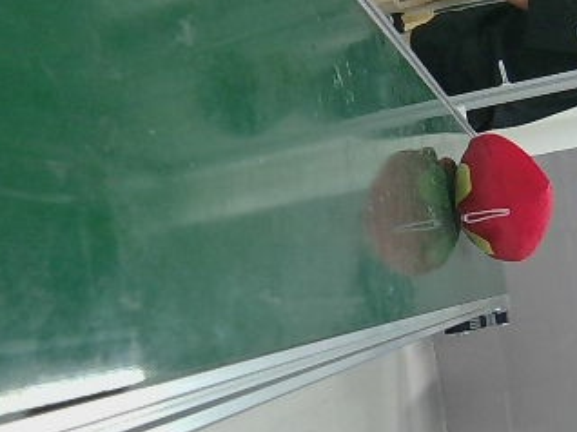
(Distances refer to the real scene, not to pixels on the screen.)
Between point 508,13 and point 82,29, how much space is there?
6.135 feet

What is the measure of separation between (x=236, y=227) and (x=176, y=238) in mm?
54

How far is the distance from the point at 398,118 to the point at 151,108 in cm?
48.1

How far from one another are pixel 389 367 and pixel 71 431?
46.22 inches

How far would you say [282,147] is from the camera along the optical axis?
0.40 meters

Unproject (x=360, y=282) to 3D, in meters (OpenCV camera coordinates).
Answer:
(0.044, 0.040, 0.506)

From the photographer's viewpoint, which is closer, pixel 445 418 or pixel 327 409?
pixel 327 409

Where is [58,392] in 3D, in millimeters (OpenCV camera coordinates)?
(-56, 44, 212)

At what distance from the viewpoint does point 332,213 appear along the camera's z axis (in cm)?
47.2

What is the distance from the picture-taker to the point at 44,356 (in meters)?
0.21

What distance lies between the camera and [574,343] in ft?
5.45

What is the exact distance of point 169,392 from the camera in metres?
0.27

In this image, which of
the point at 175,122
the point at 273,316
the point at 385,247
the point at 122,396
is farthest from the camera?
the point at 385,247

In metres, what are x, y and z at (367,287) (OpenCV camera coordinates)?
(0.049, 0.045, 0.519)

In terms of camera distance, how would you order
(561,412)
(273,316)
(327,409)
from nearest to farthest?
(273,316) < (327,409) < (561,412)

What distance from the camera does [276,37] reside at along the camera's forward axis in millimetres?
425

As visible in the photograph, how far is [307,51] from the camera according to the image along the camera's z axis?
1.566ft

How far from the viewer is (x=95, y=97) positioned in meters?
0.25

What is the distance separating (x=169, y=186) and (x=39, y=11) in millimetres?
76

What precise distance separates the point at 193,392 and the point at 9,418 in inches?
3.58

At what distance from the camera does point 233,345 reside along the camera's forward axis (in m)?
0.31

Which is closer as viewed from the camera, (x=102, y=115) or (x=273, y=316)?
(x=102, y=115)

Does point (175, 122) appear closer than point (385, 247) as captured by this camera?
Yes
